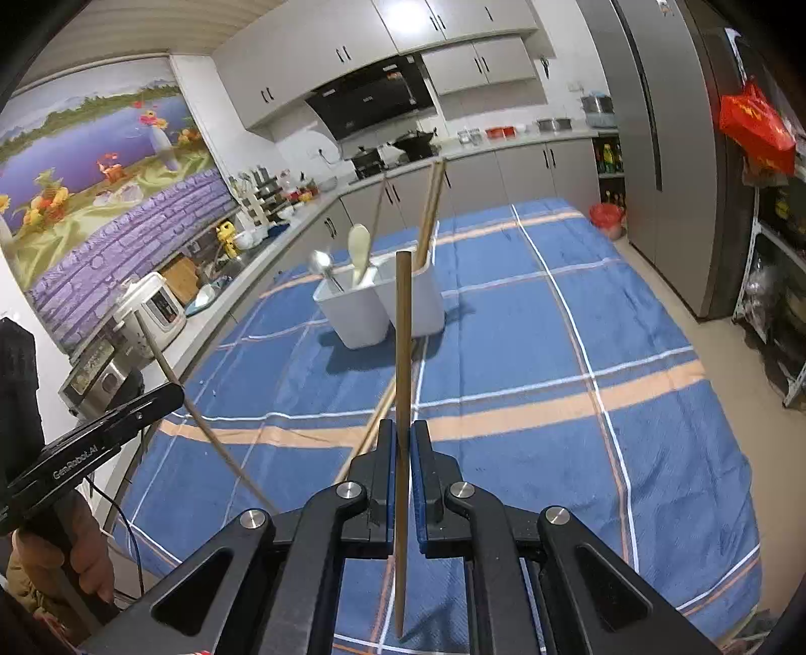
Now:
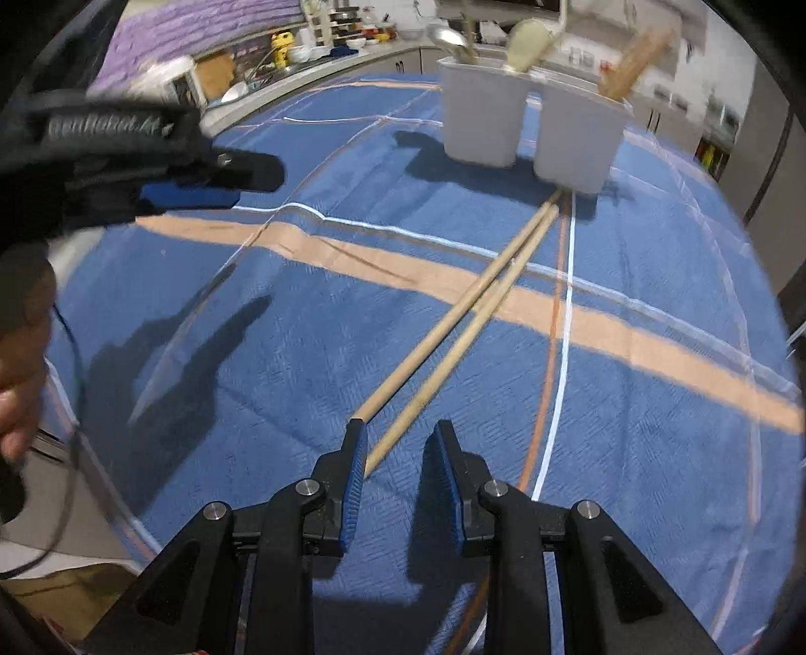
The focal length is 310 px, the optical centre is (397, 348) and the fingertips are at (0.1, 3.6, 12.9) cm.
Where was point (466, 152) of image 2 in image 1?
[356, 342]
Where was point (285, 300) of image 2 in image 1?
[281, 470]
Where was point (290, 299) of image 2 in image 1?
[283, 468]
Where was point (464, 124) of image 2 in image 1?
[348, 327]
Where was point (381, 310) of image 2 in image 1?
[326, 461]
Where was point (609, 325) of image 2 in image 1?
[447, 422]
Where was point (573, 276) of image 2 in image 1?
[419, 404]
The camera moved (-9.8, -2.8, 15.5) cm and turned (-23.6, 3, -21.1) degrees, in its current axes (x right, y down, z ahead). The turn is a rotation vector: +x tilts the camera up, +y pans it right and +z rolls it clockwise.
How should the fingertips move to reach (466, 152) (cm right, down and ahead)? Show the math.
Match in image 1: (356, 342)
Lens distortion: too large to triangulate
Estimated depth ≈ 22.6 cm
Right of the camera ≈ 6.0 cm
Down from the camera ≈ -17.0 cm
Offset = (right, down, depth) − fingertips = (6.0, -17.0, 22.6) − (0.1, 3.6, 12.9) = (5.9, -20.6, 9.7) cm
Is that point where the fingertips would close? no
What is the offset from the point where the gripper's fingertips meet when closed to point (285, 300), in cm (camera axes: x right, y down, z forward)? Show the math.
Match in image 1: (281, 470)
Lens distortion: too large to triangulate
Estimated depth ≈ 16.8 cm
Right of the camera ≈ -6.4 cm
Down from the camera ≈ -2.8 cm
Offset = (right, down, depth) − fingertips = (-6.4, -2.8, 16.8) − (0.1, 3.6, 12.9) = (-6.5, -6.4, 3.9) cm
Is that point where the fingertips would close? no
